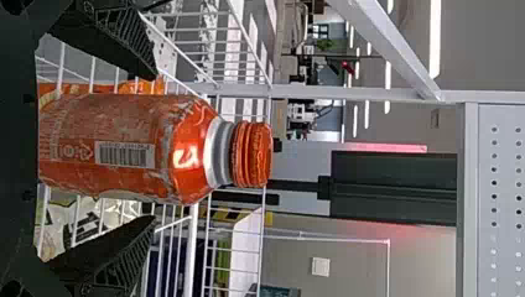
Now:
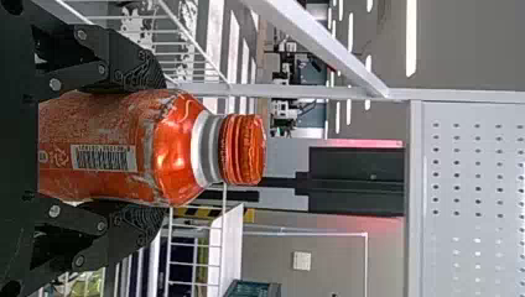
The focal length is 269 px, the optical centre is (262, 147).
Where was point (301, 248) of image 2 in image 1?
[320, 253]
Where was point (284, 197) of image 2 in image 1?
[305, 201]
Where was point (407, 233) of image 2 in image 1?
[462, 245]
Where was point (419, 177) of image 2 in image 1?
[474, 186]
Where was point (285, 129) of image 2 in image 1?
[301, 132]
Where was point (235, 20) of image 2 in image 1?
[254, 23]
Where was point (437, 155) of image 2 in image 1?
[496, 162]
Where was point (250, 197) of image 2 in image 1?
[270, 200]
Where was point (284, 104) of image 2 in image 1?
[300, 107]
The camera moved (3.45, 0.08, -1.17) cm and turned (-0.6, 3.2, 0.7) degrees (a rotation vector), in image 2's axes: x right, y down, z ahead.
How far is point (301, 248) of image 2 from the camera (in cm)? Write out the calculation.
In image 1: (320, 253)
Lens distortion: small
With the camera's turn undone = (320, 253) rotated by (0.6, -3.2, -0.7) degrees = (305, 248)
Parallax in x = 305 - 301 = 4 px, too small to triangulate
Estimated depth: about 196.1 cm
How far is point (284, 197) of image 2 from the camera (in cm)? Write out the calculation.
In image 1: (305, 201)
Lens distortion: small
With the camera's turn undone = (305, 201) rotated by (0.6, -3.2, -0.7) degrees = (290, 197)
Parallax in x = 290 - 284 = 6 px, too small to triangulate
Estimated depth: about 203.7 cm
